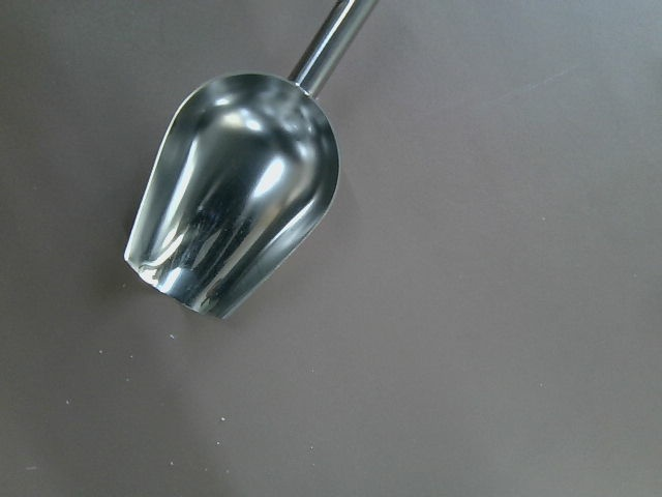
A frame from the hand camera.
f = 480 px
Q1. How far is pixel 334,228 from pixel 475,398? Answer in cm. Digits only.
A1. 15.2

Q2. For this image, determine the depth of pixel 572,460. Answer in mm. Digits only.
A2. 341

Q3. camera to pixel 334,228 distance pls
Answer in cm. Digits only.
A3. 31.1

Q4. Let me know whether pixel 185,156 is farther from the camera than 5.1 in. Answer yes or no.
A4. yes

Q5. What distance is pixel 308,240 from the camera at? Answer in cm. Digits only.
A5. 30.9

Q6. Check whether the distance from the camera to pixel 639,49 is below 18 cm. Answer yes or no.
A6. no

